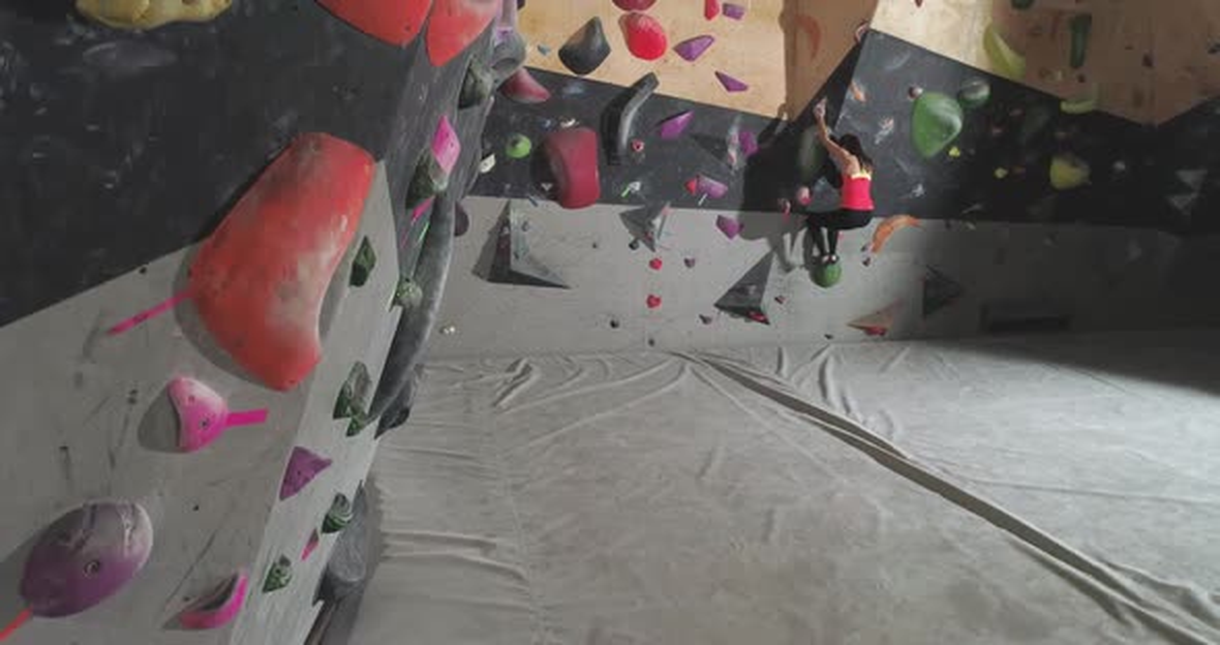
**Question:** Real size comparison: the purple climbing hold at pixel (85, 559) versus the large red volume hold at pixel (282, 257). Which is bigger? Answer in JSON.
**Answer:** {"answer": "large red volume hold"}

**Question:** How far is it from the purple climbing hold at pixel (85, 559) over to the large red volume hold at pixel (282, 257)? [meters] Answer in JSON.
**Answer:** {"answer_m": 0.86}

